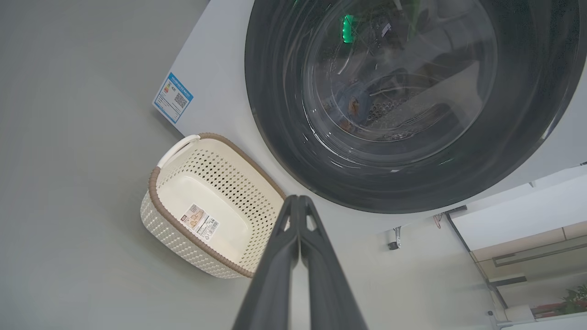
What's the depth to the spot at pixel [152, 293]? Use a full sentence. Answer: Relative to the camera, the spot at pixel [152, 293] sits at a depth of 39.0 cm.
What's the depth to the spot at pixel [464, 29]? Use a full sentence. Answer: Relative to the camera, the spot at pixel [464, 29] sits at a depth of 31.3 cm.
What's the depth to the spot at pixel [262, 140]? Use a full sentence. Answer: Relative to the camera, the spot at pixel [262, 140] sits at a depth of 50.3 cm.
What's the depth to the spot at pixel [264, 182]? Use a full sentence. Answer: Relative to the camera, the spot at pixel [264, 182] sits at a depth of 53.2 cm.
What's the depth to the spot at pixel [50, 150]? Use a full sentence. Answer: Relative to the camera, the spot at pixel [50, 150] sits at a depth of 32.4 cm.
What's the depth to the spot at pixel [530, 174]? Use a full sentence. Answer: Relative to the camera, the spot at pixel [530, 174] sits at a depth of 38.4 cm.
